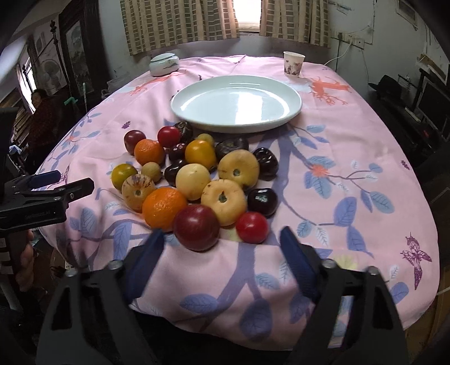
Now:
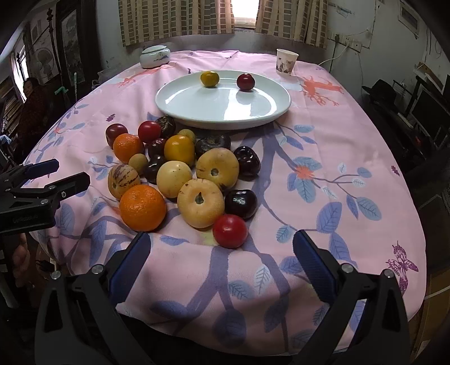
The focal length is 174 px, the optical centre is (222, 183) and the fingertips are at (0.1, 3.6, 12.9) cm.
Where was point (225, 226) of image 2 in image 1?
[247, 222]
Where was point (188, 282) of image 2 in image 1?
[217, 276]
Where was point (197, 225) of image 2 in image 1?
[221, 223]
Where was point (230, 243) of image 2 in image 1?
[253, 238]
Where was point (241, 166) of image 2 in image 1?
[261, 166]
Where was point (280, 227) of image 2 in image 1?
[300, 222]
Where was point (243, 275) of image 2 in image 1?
[268, 267]
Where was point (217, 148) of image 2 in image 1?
[237, 150]
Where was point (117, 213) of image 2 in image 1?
[139, 216]
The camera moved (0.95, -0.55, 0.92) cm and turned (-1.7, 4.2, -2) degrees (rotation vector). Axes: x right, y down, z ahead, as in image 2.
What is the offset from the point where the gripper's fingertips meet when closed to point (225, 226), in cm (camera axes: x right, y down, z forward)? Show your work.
Match in image 1: (247, 222)
Lens distortion: too large to triangulate
Depth ~ 14.0 cm
Right of the camera = (x - centre x) * depth / focal length = (225 - 222) * 14.0 / 174 = 0.2 cm
Down from the camera = (y - centre y) * depth / focal length = (226 - 183) * 14.0 / 174 = 3.5 cm
From the fingertips = (right, down, depth) - fingertips = (0.2, 3.5, 14.0) - (0.1, 3.6, 12.9) = (0.1, -0.1, 1.1) cm
Would the fingertips close on that exact spot? maybe
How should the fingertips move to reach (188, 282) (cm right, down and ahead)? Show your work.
Match in image 1: (217, 276)
Lens distortion: too large to triangulate
Depth ~ 11.0 cm
Right of the camera ~ -2.5 cm
Down from the camera ~ 7.3 cm
From the fingertips = (right, down, depth) - fingertips = (-2.5, 7.3, 11.0) - (0.1, 3.6, 12.9) = (-2.6, 3.7, -1.9) cm
Would the fingertips close on that exact spot? no
